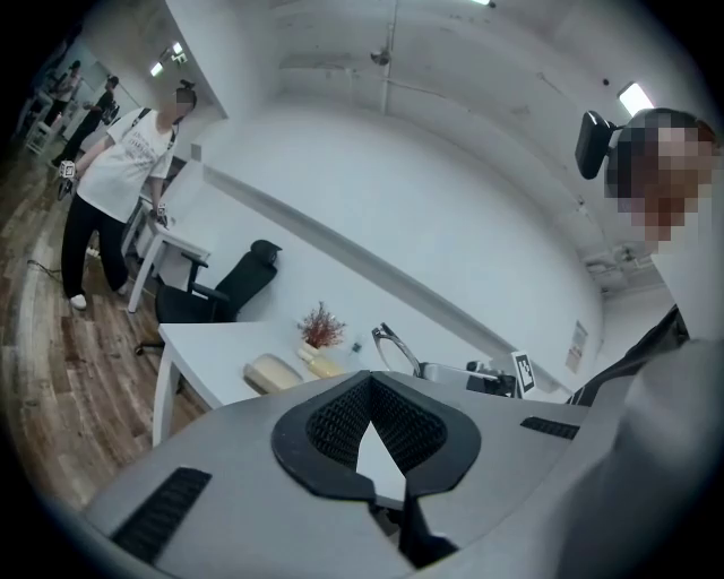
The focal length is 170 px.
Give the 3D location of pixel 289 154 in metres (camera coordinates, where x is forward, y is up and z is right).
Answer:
(1.323, 1.301, -0.743)

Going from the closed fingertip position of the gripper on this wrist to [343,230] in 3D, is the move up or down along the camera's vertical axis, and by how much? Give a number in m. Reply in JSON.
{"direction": "up", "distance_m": 0.485}

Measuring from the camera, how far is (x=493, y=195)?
1.307 metres

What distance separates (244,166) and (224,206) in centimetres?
46.1

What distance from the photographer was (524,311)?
3.839 feet

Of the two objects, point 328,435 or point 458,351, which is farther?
point 458,351

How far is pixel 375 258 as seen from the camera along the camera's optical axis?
1211mm

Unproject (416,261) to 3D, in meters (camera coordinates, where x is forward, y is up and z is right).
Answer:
(1.197, 0.193, 0.368)

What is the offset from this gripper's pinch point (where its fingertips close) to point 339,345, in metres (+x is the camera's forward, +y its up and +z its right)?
(1.124, -0.374, -0.202)

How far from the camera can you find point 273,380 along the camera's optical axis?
417 millimetres

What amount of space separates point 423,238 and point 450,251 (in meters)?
0.236

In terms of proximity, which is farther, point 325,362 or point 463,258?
point 463,258

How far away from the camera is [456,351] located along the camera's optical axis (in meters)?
1.241

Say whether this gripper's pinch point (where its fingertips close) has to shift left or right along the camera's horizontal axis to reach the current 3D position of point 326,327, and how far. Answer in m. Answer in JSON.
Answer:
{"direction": "left", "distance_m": 0.180}

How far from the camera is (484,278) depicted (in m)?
1.196

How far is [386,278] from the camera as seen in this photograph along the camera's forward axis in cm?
131.8

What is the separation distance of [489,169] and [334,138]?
163.2 centimetres

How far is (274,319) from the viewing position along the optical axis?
125.0cm

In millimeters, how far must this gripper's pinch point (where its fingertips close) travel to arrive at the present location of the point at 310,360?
700

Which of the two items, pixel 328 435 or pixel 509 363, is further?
pixel 509 363

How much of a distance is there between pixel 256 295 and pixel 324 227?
787 mm

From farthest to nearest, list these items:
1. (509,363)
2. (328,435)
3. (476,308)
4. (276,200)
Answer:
(276,200)
(476,308)
(509,363)
(328,435)

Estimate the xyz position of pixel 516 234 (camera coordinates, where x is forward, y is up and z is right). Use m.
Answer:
(1.260, 0.506, 1.411)

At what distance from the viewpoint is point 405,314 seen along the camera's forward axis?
1278 millimetres

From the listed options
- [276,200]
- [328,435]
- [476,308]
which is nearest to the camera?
[328,435]

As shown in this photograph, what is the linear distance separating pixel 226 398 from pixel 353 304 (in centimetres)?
103.2

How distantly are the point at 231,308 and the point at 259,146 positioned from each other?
5.591 feet
